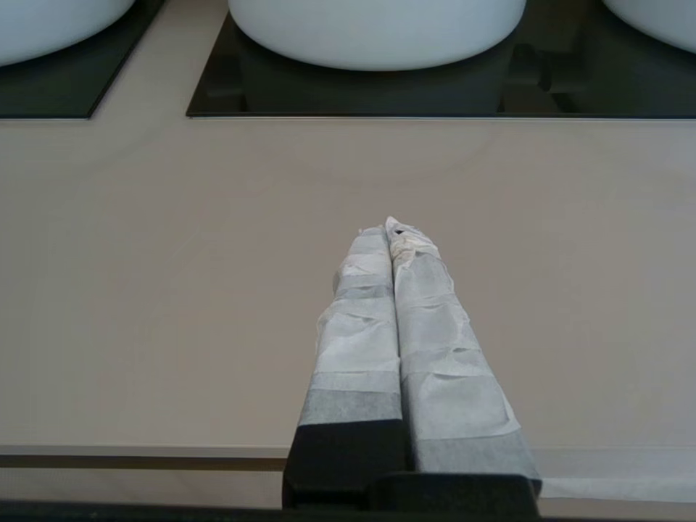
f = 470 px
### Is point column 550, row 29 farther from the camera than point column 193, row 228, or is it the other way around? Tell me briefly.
Looks like point column 550, row 29.

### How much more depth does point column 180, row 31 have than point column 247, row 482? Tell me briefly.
0.261 m more distance.

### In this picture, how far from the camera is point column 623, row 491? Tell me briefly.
0.192 m, roughly.

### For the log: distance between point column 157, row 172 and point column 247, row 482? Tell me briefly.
Estimated: 0.222 m.

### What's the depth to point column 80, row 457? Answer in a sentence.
That's 0.208 m.

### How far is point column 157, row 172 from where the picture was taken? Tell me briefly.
0.327 m.

